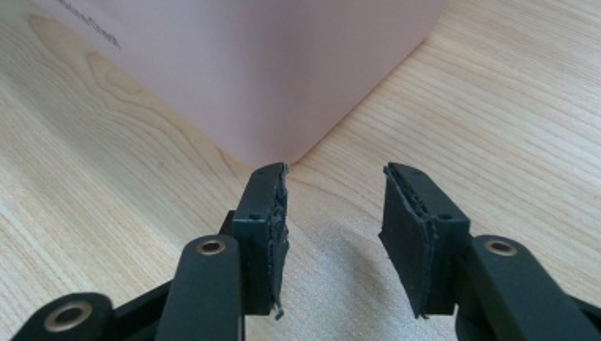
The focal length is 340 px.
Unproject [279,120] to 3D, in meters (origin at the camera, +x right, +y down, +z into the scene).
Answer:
(-0.007, -0.018, 0.122)

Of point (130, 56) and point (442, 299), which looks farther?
point (130, 56)

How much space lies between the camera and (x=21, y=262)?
0.420ft

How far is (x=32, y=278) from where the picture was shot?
125 mm

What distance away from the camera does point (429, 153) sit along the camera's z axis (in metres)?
0.152

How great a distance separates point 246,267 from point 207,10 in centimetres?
5.5

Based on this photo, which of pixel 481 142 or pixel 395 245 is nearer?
pixel 395 245

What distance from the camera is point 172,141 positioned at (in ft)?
0.516

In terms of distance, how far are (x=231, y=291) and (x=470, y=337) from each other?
1.85 inches

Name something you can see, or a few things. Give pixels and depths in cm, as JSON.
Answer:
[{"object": "pink box", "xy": [273, 67], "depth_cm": 8.4}]

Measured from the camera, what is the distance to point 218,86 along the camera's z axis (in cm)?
10.5

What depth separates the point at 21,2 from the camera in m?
0.215

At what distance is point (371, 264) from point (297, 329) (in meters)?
0.035

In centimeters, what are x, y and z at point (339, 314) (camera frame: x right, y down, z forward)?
(1.4, 4.9, 11.7)

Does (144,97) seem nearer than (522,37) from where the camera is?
Yes

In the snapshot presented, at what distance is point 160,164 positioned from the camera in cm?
15.0

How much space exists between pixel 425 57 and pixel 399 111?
1.71 inches

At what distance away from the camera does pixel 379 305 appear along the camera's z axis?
0.388ft
